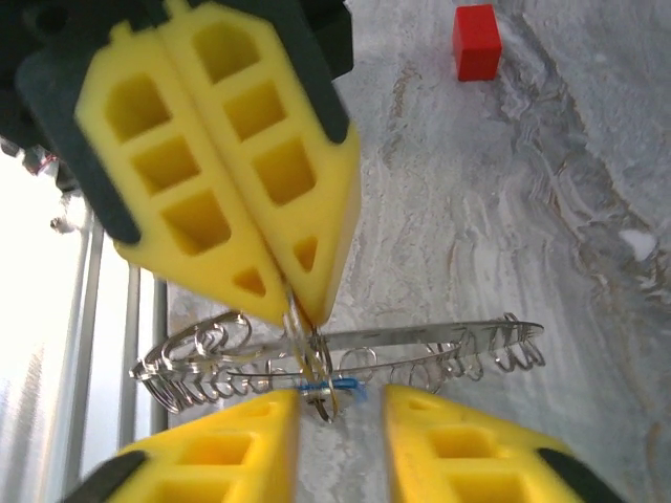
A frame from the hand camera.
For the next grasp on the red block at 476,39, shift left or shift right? right
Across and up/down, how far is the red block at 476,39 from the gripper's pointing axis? 0.108 m to the right; 0.087 m up
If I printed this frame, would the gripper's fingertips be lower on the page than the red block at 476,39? yes
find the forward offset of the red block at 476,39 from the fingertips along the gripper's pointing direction 0.286 m
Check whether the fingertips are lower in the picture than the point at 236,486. no
